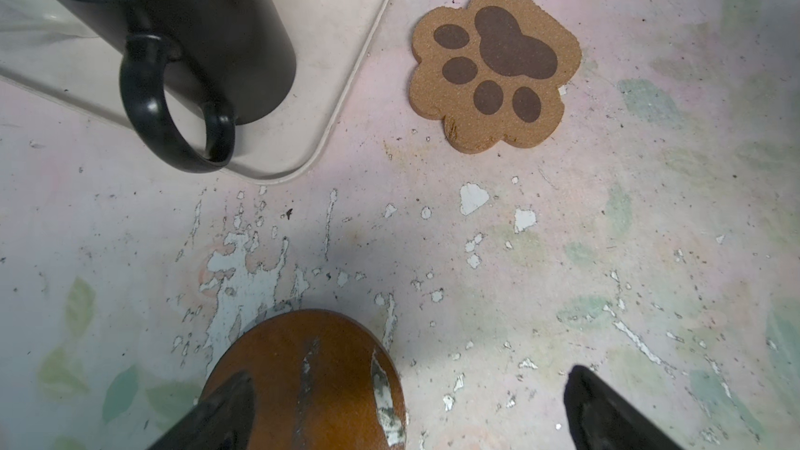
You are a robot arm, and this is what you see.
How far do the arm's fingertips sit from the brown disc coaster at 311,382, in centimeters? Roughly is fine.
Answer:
10
